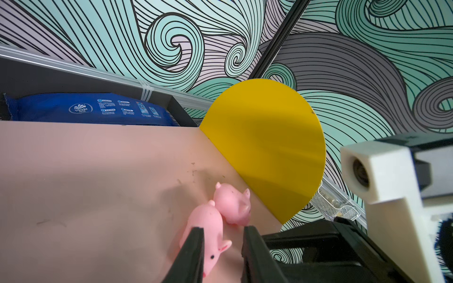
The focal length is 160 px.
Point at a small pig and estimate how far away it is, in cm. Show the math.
Pixel: (233, 206)
Edge pixels: (214, 201), (250, 207)
Size in pixels = √((250 − 214)² + (207 − 201)²) = 36 px
Actual size ≈ 4.1 cm
Depth = focal length × actual size ÷ size in pixels = 160 × 4.1 ÷ 36 = 18.2 cm
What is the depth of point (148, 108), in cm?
31.2
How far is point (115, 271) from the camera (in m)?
0.100
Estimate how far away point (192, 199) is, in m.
0.168
